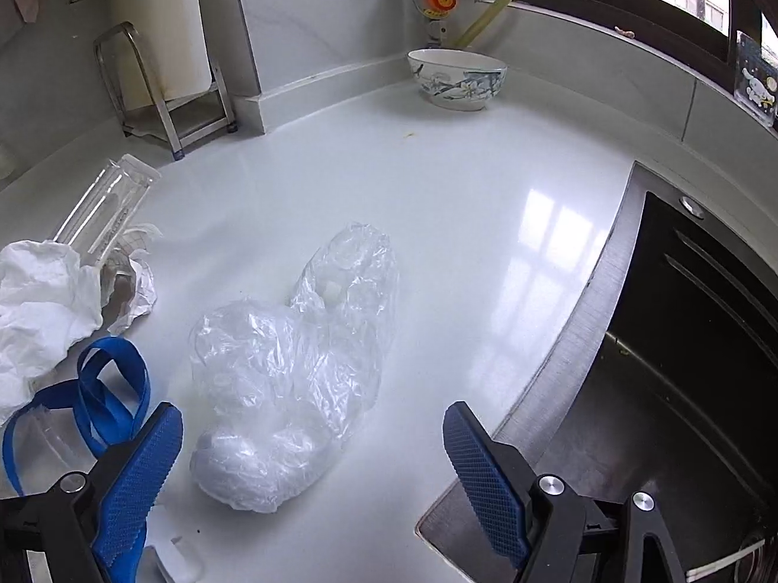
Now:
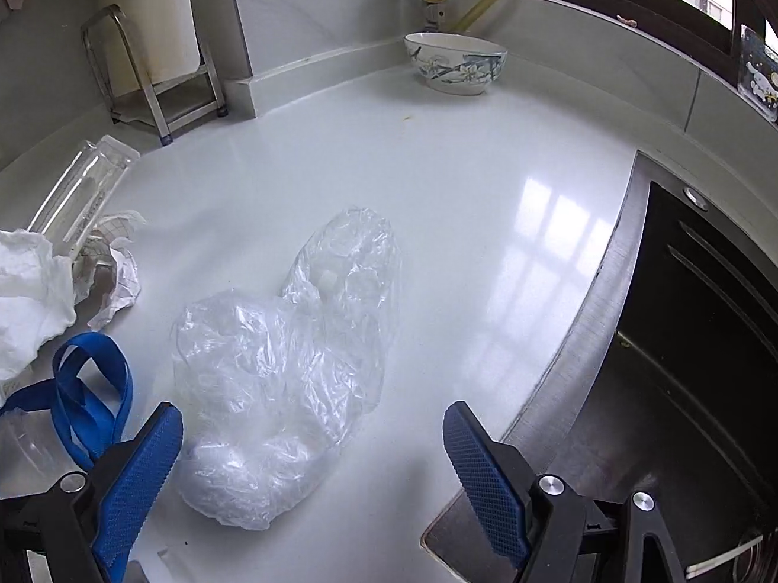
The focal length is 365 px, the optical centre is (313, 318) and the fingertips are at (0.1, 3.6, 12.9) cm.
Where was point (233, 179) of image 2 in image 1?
[243, 193]
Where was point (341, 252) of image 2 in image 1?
[344, 265]
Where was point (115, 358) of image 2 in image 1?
[134, 360]
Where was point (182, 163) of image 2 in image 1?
[194, 177]
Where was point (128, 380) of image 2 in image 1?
[146, 381]
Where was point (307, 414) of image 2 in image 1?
[312, 409]
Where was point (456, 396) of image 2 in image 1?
[456, 397]
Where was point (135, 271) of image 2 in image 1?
[152, 281]
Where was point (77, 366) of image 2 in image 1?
[98, 368]
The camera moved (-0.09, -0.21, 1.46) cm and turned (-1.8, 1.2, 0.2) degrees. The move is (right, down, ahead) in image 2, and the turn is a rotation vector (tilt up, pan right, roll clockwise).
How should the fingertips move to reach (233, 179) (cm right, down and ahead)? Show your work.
Same point in image 1: (243, 193)
Lens distortion: small
Without the rotation = (243, 193) rotated by (1.8, -1.2, -0.2) degrees = (234, 180)
Parallax in x = 234 - 233 = 1 px, too small to triangulate
Depth by eye ≈ 25.5 cm
Right of the camera ≈ -6.0 cm
Down from the camera ≈ -10.5 cm
Offset = (right, down, depth) - fingertips = (-6.0, -10.5, 25.5) - (0.1, 3.6, 12.9) = (-6.1, -14.1, 12.6) cm
Would the fingertips close on that exact spot? no
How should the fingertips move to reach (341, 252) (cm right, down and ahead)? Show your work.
Same point in image 1: (344, 265)
Lens distortion: small
Without the rotation = (344, 265) rotated by (1.8, -1.2, -0.2) degrees = (336, 253)
Parallax in x = 336 - 341 = -5 px, too small to triangulate
Depth by eye ≈ 14.3 cm
Right of the camera = (x - centre x) * depth / focal length = (341 - 313) * 14.3 / 365 = 1.1 cm
Down from the camera = (y - centre y) * depth / focal length = (252 - 318) * 14.3 / 365 = -2.6 cm
Offset = (right, down, depth) - fingertips = (1.1, -2.6, 14.3) - (0.1, 3.6, 12.9) = (1.0, -6.2, 1.4) cm
Would the fingertips close on that exact spot? no
